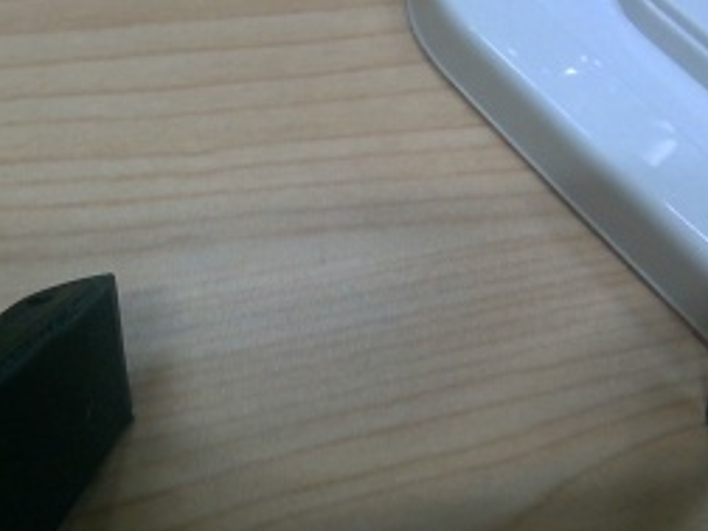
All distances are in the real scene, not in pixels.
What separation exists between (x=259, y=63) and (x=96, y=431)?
8.4cm

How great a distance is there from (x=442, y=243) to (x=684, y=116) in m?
0.05

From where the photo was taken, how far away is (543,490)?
3.70 inches

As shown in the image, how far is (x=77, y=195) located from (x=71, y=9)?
0.162 feet

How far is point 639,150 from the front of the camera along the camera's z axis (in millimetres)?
106

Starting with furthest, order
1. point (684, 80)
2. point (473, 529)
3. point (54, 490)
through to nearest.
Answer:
point (684, 80), point (473, 529), point (54, 490)

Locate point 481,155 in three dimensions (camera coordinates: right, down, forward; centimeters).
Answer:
(2.5, -2.2, 12.1)

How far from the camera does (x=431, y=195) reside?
0.384 feet

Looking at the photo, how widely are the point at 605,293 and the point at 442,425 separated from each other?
38mm

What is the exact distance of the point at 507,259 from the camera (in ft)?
0.36

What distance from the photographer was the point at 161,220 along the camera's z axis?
115 mm

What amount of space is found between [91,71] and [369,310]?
0.261 feet

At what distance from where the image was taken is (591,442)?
3.82 inches

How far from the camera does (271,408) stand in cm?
10.0

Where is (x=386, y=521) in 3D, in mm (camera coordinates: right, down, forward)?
(5, 39, 93)

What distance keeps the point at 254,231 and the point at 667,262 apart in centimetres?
7.4

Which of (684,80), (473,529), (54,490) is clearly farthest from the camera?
(684,80)

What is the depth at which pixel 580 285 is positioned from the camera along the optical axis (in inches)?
4.29

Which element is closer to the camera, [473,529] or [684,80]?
[473,529]

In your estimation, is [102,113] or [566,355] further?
[102,113]

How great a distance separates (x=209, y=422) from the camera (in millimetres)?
99

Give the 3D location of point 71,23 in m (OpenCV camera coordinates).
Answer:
(-0.062, -0.053, 0.136)

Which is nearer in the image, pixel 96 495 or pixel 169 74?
pixel 96 495
